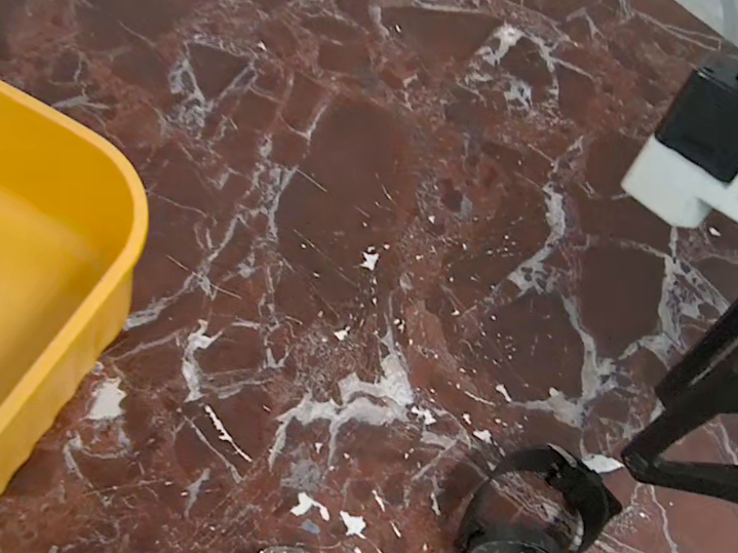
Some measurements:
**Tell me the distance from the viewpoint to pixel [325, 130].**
roughly 439 millimetres

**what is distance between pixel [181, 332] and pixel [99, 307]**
roughly 77 millimetres

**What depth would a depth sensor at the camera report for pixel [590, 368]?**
roughly 384 millimetres

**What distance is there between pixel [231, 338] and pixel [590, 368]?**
roughly 197 millimetres

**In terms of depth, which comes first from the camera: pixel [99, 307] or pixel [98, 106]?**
pixel [99, 307]

